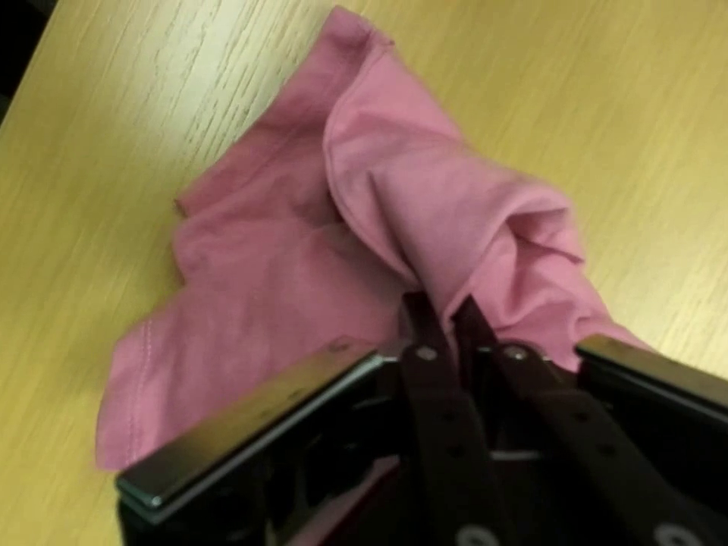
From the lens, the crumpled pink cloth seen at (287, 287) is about 198 millimeters away.
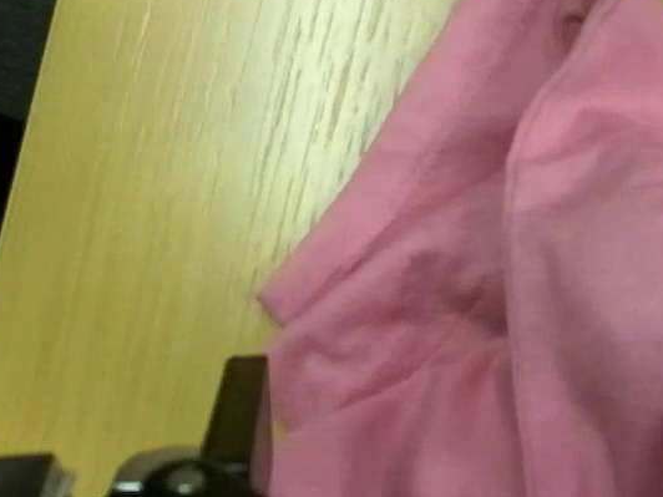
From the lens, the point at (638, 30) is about 200 millimeters away.
